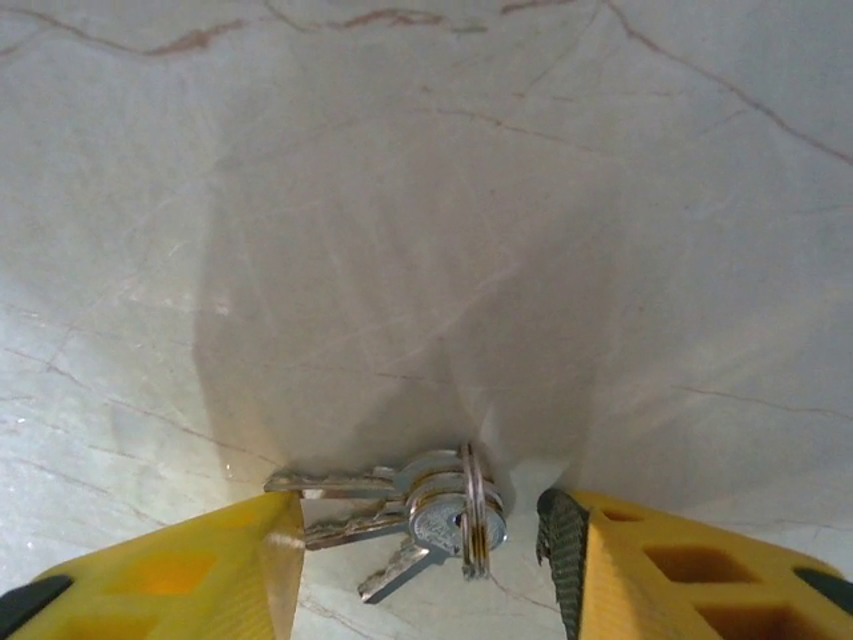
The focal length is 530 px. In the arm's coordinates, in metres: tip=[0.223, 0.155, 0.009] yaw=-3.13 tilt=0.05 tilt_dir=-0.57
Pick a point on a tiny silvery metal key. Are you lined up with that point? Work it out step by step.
Tiny silvery metal key: pixel (440, 499)
Going straight down, the gripper lands at: (428, 519)
Offset right in the image: about 0.002 m
Offset up in the image: about 0.008 m
Image right, in the arm's axes = (cos(yaw), sin(yaw)) = (cos(-3.13), sin(-3.13)) = (-1.000, -0.012)
Image up, in the arm's axes = (-sin(yaw), cos(yaw)) = (0.012, -1.000)
Move = offset right * image right + offset up * image up = 0.002 * (-1.000, -0.012) + 0.008 * (0.012, -1.000) = (-0.002, -0.008) m
Target = tip + move = (0.223, 0.155) + (-0.002, -0.008) = (0.221, 0.147) m
Length of the move = sqrt((-0.002)^2 + (-0.008)^2) = 0.008 m
Lined up (within 0.02 m)? 0.008 < 0.02, so yes
